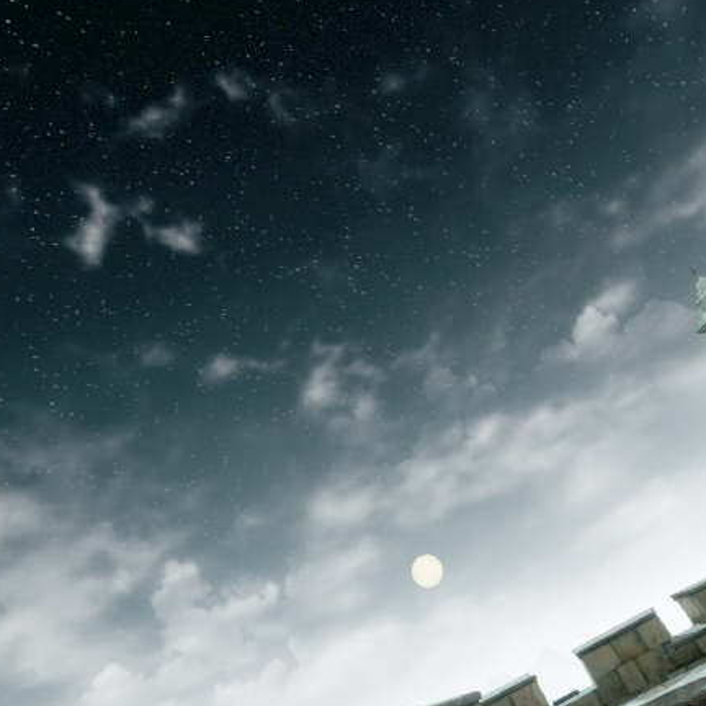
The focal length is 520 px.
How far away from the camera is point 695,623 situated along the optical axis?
12007 millimetres

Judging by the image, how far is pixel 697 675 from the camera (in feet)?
32.3

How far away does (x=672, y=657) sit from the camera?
11.5m

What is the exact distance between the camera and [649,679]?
455 inches

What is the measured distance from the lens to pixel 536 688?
12.1 metres

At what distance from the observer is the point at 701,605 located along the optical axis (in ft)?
38.9
